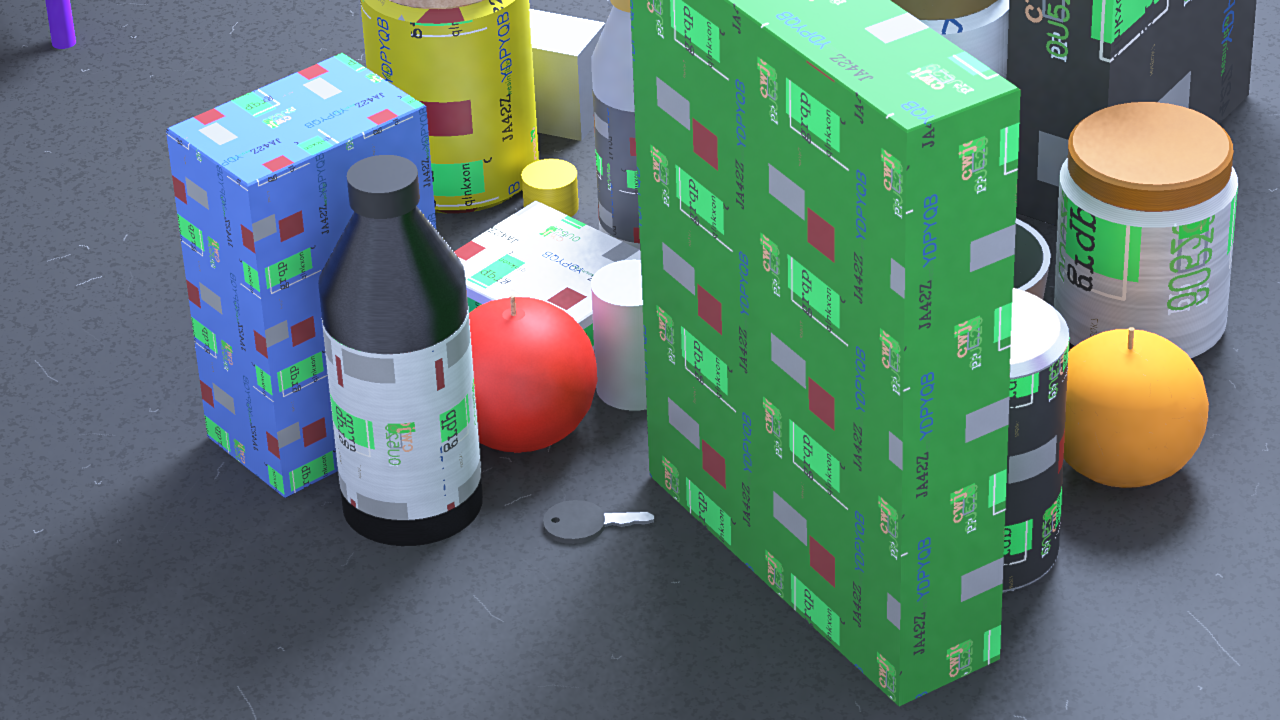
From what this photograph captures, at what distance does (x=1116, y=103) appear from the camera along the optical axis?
165.1 centimetres

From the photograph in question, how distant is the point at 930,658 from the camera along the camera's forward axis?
140.9 centimetres

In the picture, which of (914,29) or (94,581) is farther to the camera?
(94,581)

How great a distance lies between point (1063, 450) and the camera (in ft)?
4.771

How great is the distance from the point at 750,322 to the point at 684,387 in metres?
0.084

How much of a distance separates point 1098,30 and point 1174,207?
0.393 feet

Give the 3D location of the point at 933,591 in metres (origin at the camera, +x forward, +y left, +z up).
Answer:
(1.388, -0.120, -0.094)

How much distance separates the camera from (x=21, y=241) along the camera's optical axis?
1.723 metres

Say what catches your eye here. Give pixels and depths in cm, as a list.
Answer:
- box (278,250): 147.2 cm
- cylinder (551,185): 171.1 cm

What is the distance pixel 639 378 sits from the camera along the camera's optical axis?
157.7 centimetres

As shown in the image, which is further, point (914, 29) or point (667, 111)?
point (667, 111)

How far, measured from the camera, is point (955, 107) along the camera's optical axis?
4.139ft

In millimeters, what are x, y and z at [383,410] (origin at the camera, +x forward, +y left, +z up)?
(1468, 111, -22)

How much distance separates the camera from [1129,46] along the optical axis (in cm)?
164.3

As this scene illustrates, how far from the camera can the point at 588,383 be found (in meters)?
1.542

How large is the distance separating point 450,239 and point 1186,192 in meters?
0.382

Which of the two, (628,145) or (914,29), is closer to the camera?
(914,29)
